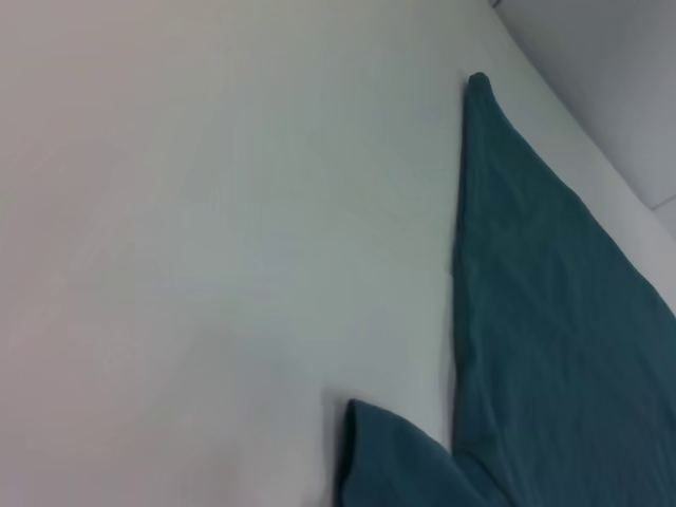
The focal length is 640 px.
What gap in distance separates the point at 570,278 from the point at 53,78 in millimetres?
432

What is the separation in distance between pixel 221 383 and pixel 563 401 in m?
0.266

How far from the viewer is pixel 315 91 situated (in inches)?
14.71

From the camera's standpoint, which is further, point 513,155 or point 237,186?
point 513,155

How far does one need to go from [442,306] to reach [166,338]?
0.616 feet

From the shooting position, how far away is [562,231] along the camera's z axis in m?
0.573

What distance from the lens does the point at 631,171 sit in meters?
0.905

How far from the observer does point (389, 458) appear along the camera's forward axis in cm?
25.7

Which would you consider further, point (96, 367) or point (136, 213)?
point (136, 213)

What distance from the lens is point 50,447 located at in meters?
0.167

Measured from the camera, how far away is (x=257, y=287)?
254 mm

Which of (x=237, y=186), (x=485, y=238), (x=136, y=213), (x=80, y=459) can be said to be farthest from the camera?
(x=485, y=238)

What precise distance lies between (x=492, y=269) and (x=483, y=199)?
71 mm

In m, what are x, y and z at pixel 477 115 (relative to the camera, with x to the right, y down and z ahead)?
(0.125, -0.121, 0.550)

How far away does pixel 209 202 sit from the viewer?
0.258 m

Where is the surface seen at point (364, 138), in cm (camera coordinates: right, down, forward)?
(2.1, -7.2, 39.1)

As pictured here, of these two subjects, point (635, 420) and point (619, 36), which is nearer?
point (635, 420)

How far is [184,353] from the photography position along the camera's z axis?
21.2 centimetres

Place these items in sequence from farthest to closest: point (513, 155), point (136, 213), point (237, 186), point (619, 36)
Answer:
point (619, 36)
point (513, 155)
point (237, 186)
point (136, 213)

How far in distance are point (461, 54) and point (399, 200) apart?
305mm

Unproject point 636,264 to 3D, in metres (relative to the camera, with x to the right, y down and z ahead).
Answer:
(0.342, 0.008, 0.727)

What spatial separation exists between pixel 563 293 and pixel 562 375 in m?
0.100

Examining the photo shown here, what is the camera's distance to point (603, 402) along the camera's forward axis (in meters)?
0.453
